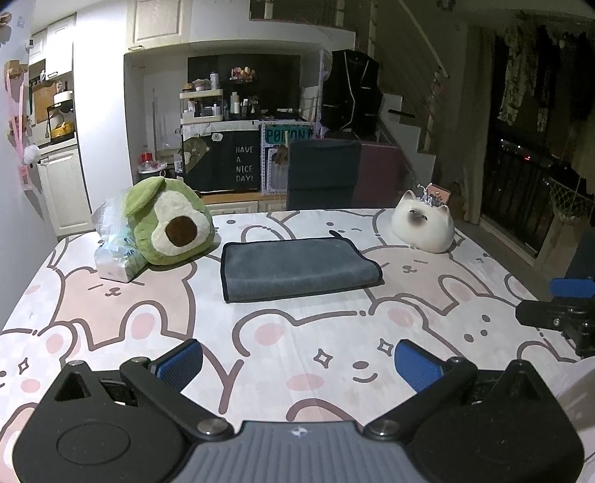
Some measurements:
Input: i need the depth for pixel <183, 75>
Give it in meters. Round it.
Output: approx. 2.0 metres
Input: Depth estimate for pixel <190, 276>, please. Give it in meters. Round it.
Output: approx. 0.5 metres
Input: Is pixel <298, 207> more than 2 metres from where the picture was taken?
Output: no
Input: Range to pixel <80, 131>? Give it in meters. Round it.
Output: approx. 1.6 metres
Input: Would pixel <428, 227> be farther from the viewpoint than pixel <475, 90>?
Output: no
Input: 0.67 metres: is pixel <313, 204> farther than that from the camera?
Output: yes
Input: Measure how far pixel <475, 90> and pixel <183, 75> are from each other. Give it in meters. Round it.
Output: approx. 2.8 metres
